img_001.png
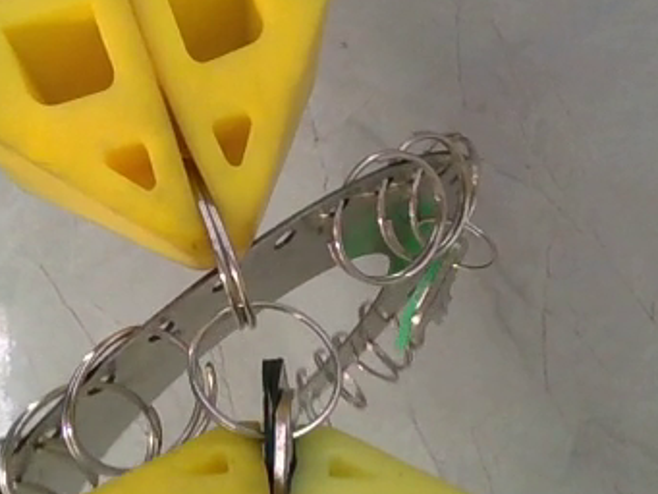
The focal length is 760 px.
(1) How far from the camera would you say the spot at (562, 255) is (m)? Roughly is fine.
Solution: 0.31 m
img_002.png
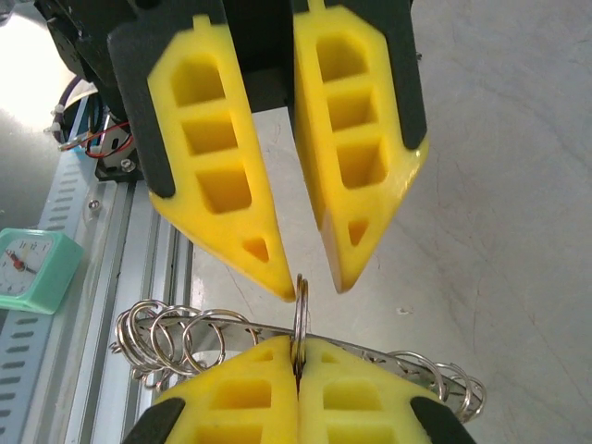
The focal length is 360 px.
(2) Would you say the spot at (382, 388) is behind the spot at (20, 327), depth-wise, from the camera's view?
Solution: No
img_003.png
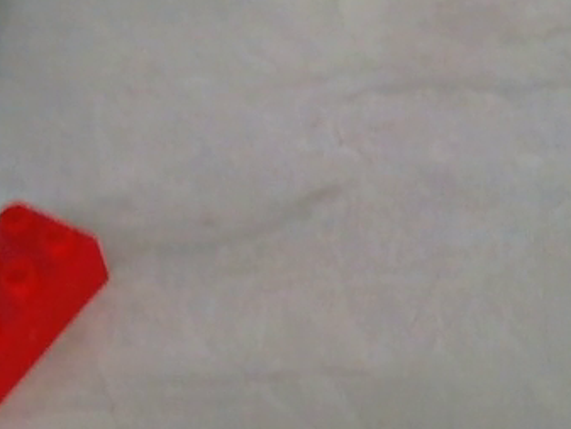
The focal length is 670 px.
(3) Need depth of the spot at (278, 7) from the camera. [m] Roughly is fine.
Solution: 0.30 m
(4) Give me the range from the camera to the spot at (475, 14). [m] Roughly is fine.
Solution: 0.30 m
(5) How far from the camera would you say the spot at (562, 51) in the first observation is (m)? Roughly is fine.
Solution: 0.35 m
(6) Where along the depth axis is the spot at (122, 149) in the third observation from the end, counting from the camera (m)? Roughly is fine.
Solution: 0.09 m
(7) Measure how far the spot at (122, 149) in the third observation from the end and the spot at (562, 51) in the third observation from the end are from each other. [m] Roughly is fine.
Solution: 0.30 m
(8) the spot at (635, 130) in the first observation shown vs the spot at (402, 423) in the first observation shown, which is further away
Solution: The spot at (635, 130) in the first observation shown
